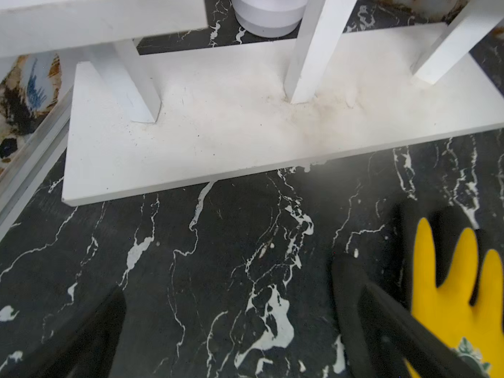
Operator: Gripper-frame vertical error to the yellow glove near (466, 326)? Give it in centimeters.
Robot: The gripper should go 8.4 centimeters down.
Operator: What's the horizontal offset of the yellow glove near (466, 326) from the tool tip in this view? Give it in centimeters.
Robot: 15.4 centimeters to the right, roughly.
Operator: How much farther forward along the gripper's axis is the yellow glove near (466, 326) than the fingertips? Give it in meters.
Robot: The yellow glove near (466, 326): 0.039 meters.
